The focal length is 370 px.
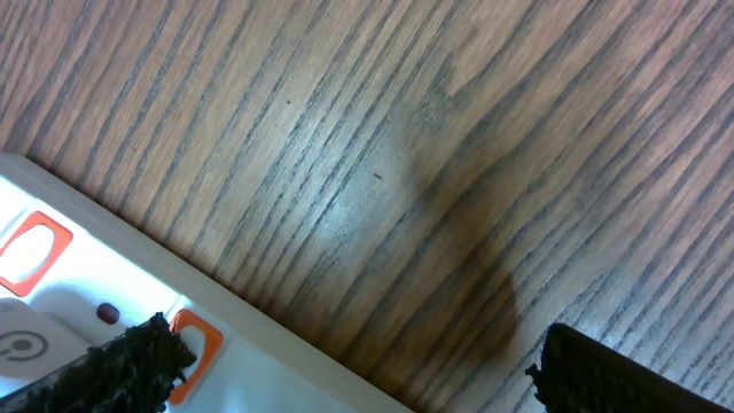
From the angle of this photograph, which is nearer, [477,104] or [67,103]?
[477,104]

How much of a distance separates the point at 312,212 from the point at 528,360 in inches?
3.13

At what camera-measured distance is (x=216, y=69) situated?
0.393ft

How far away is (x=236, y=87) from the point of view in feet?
0.39

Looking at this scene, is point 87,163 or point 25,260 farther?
point 87,163

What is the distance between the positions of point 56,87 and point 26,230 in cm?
5.3

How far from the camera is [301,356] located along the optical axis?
0.11 metres

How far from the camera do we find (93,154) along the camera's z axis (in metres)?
0.13

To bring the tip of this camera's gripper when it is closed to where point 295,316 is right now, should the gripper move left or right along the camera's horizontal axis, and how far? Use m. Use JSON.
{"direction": "left", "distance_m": 0.022}

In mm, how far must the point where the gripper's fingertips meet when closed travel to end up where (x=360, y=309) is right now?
23

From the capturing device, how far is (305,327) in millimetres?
121

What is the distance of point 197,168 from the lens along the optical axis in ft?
0.40

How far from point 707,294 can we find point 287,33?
0.14 m

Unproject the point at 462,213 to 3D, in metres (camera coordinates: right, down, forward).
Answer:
(0.030, 0.003, 0.111)

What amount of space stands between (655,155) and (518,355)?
69 millimetres

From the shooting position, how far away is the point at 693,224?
4.02 inches

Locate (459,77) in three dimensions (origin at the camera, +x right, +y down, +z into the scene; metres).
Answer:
(0.028, -0.037, 0.109)

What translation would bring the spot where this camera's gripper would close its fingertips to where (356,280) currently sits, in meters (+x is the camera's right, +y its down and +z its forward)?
(-0.002, -0.011, 0.023)

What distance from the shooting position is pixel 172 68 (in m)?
0.12

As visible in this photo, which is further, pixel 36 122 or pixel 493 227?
pixel 36 122

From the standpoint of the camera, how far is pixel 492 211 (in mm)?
110

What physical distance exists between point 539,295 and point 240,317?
0.294ft

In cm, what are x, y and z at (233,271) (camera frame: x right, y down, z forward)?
(-4.3, 2.2, 12.3)

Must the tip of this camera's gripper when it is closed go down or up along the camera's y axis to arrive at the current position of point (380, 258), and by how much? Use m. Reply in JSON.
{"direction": "up", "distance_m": 0.018}

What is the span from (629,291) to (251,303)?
11.5cm
